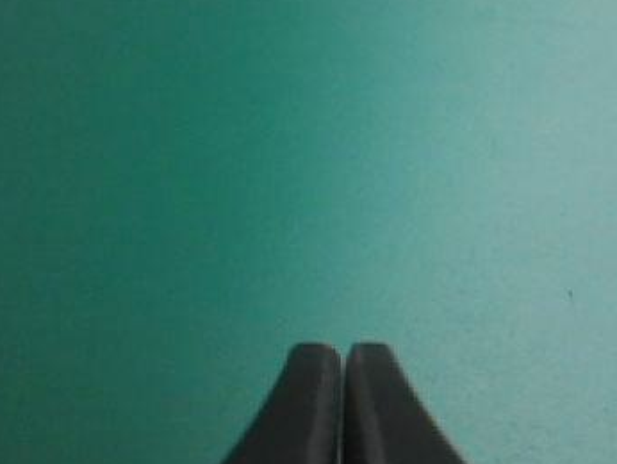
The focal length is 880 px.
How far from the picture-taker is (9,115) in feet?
1.736

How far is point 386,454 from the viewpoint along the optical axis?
9.0 cm

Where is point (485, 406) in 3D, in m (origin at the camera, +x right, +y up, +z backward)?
(0.082, -0.080, -0.411)

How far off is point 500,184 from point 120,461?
23.3cm

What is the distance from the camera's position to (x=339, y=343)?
436mm

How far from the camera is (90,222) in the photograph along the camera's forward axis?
489mm

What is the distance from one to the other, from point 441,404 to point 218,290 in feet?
0.417

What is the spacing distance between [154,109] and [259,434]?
43.8 cm

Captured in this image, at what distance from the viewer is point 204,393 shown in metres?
0.436

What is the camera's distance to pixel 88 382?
1.474ft

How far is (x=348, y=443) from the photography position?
0.334 feet

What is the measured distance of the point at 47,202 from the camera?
1.636 ft

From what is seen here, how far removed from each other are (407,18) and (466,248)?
0.499 ft

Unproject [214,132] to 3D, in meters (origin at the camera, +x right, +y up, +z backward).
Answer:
(-0.053, 0.057, -0.500)

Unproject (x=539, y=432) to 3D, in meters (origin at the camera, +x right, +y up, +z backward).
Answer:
(0.104, -0.090, -0.402)

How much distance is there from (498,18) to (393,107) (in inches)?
3.30

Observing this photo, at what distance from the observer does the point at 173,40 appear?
53.4cm

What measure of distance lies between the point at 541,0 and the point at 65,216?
0.298 m
